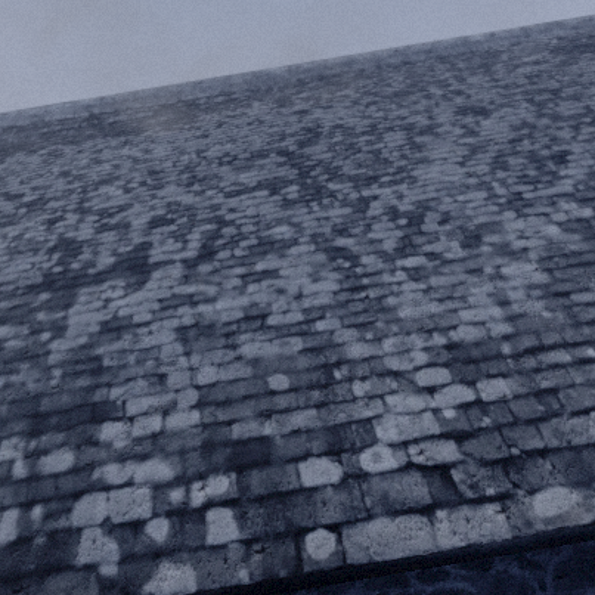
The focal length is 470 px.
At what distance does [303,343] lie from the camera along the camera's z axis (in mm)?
4913

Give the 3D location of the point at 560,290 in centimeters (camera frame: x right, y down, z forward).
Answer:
(278, -4, 523)

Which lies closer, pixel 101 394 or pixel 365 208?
pixel 101 394

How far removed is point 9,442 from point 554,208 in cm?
668

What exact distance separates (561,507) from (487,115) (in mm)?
6330

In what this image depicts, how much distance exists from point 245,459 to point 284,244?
116 inches

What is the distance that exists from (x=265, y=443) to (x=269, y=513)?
0.64m

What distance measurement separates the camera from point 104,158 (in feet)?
27.2

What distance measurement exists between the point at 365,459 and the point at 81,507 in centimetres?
248

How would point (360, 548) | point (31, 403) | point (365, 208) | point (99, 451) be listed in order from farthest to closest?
1. point (365, 208)
2. point (31, 403)
3. point (99, 451)
4. point (360, 548)

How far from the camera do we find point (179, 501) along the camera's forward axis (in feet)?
12.4

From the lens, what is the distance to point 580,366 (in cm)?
453

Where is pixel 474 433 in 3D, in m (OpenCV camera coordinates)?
(1.55, 1.21, 4.10)

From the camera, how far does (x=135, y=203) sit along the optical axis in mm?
7144

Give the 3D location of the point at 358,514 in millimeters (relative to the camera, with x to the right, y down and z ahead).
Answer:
(485, 1753, 3624)

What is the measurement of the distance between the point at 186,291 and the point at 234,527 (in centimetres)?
288

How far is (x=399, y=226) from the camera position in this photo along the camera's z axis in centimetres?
614

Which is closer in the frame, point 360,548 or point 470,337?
point 360,548

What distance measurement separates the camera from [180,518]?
12.0 ft

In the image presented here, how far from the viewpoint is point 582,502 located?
3.61 m

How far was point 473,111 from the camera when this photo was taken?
323 inches

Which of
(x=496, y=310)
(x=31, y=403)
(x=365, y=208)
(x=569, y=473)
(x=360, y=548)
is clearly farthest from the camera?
(x=365, y=208)

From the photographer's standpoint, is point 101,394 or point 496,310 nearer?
point 101,394
